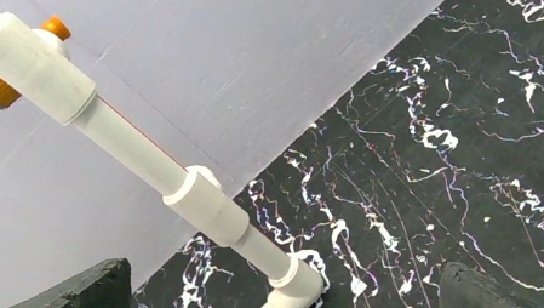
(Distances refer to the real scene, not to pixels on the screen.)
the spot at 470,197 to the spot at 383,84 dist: 21.6 centimeters
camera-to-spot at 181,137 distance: 62.7 centimeters
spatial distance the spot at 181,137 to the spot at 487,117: 34.0 centimeters
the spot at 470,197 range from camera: 42.6 centimeters
